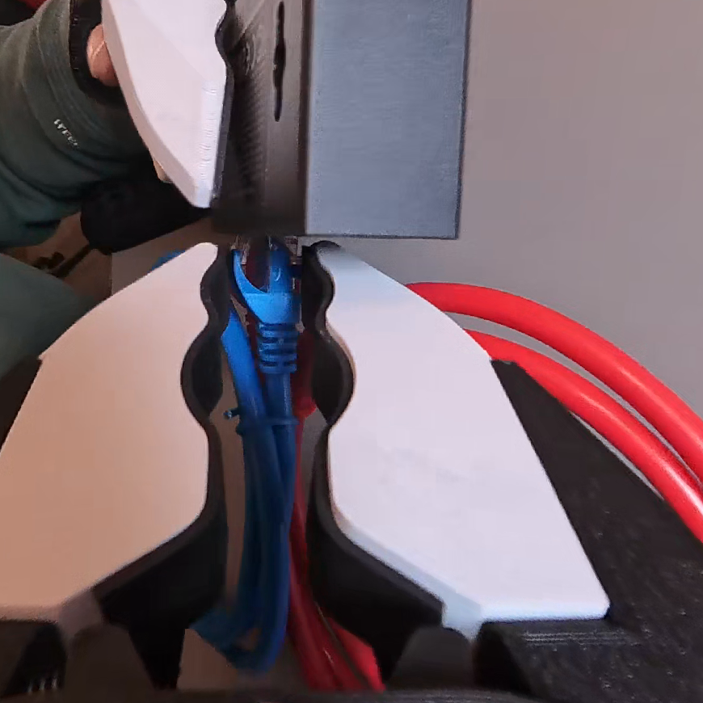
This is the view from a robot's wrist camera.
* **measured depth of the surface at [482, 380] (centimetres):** 9.5
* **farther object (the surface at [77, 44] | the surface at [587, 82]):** surface at [587, 82]
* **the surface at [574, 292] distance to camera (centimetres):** 19.1
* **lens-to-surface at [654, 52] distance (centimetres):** 19.8
